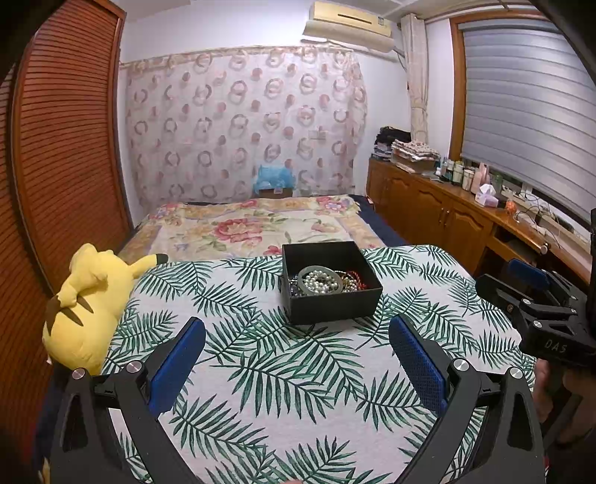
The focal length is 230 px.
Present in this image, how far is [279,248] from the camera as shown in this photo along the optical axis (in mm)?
1012

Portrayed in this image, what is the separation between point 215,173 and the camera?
194.3 centimetres

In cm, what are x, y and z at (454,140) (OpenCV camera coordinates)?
(133.3, -95.8, 144.0)

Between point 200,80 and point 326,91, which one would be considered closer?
point 200,80

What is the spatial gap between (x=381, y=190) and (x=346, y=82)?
1.137m

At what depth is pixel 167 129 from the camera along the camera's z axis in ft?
5.255

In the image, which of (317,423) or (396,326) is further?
(317,423)

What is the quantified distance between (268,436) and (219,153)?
2.119m

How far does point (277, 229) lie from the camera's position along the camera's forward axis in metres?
1.182

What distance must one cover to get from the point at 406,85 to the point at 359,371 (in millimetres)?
2651

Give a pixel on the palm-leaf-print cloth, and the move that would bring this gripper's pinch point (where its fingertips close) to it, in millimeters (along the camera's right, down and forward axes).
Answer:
(283,372), offset (-17, 107, 118)

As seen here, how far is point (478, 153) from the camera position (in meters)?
1.281

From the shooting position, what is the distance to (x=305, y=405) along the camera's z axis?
212 mm

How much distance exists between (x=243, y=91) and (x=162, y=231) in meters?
1.441

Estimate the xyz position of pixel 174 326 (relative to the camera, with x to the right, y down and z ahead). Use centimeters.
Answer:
(-18.2, 10.7, 29.1)

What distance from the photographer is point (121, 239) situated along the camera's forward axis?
0.996 meters

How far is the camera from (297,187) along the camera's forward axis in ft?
7.126

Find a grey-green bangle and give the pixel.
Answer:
(304, 271)

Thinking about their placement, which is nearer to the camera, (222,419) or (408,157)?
(222,419)
